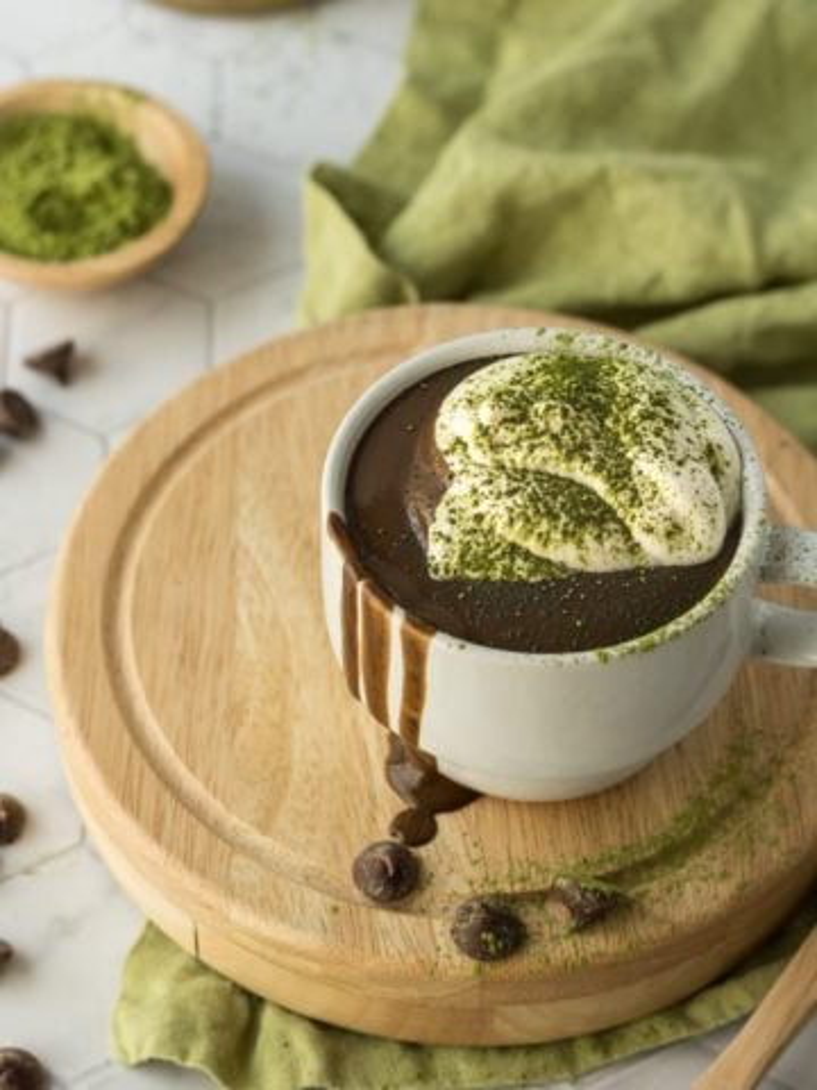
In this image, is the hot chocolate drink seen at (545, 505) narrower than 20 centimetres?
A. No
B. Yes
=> B
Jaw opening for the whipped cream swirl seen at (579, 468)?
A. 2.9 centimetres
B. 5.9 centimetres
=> B
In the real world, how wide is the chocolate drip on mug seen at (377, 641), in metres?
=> 0.019 metres
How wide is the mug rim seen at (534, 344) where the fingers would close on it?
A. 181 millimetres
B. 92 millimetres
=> B
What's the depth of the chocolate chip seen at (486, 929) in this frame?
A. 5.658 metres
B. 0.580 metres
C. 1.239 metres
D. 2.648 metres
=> B
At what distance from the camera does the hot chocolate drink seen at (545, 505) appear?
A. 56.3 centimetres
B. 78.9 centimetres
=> A
